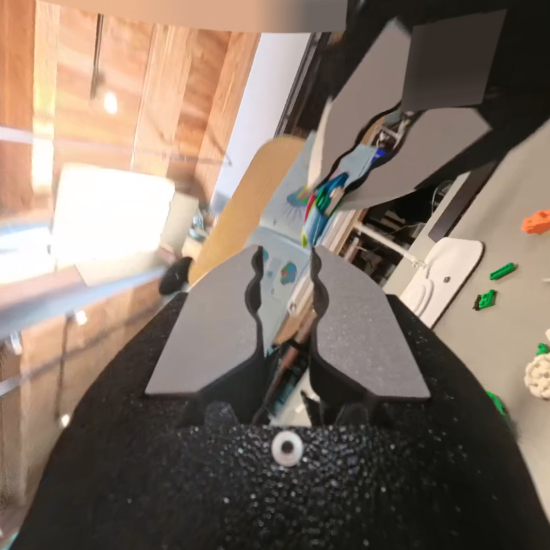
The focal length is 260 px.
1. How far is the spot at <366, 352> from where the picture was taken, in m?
0.073
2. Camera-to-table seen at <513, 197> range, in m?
0.294
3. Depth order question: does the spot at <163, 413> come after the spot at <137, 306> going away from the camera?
No
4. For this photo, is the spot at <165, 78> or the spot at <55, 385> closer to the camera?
spot at <165, 78>
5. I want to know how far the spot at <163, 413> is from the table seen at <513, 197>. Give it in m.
0.404
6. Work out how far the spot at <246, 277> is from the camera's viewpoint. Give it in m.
0.102
